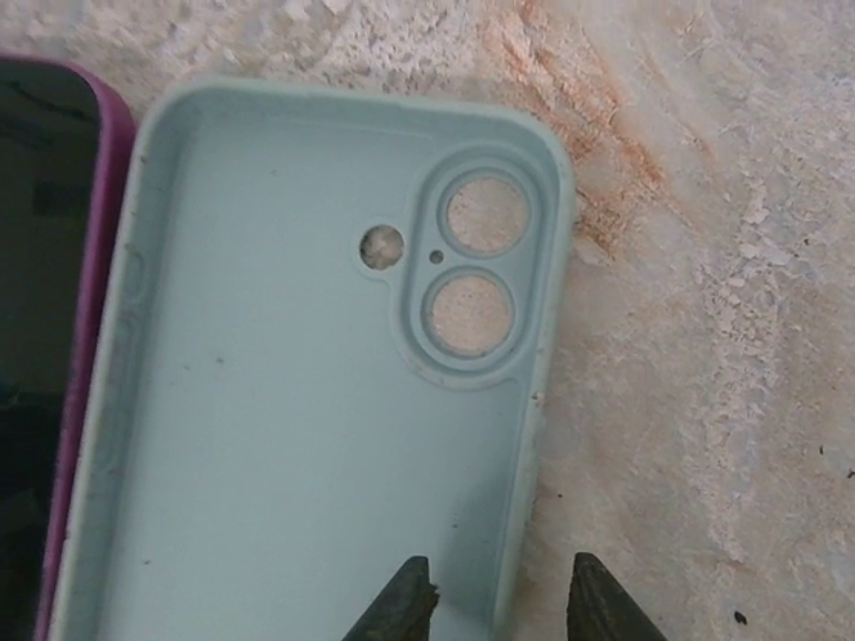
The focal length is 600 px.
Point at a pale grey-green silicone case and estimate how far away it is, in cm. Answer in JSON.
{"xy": [290, 440], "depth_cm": 10.7}
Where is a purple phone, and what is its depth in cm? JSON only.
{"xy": [62, 126], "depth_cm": 10.0}
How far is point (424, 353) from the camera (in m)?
0.106
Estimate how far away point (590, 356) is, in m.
0.105
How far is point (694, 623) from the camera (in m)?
0.102
